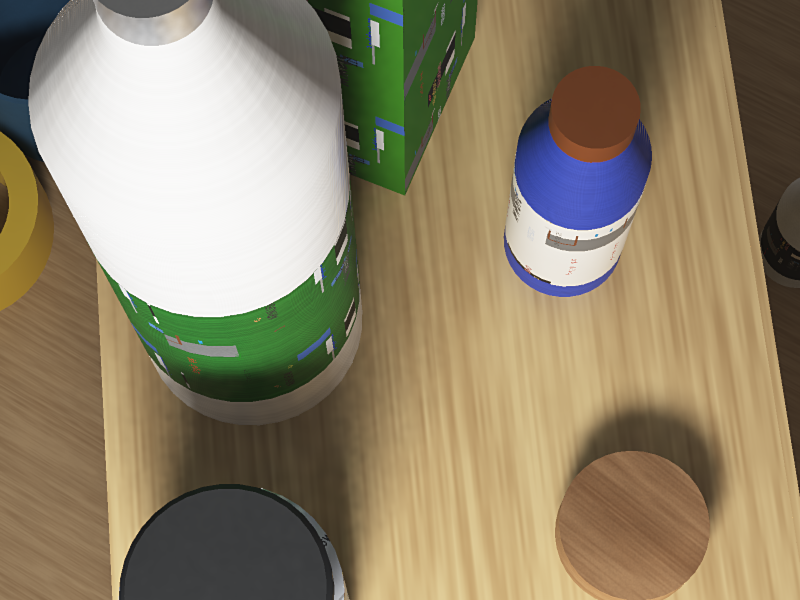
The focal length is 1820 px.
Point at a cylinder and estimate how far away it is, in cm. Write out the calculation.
Position in the image: (632, 527)
Edges: (555, 525), (709, 525)
Size in the image = 709 − 555 = 154 px
Physical size ≈ 5.8 cm
Distance from the camera = focal length × physical size ÷ size in the image = 1820 × 5.8 ÷ 154 = 68.5 cm
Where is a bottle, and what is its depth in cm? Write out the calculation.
Position in the image: (577, 183)
Edges: (515, 160), (639, 201)
Size in the image = √((639 − 515)² + (201 − 160)²) = 131 px
Physical size ≈ 4.7 cm
Distance from the camera = focal length × physical size ÷ size in the image = 1820 × 4.7 ÷ 131 = 65.3 cm
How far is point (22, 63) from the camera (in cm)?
110.3
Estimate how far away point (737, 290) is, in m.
0.737
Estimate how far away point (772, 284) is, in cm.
106.4
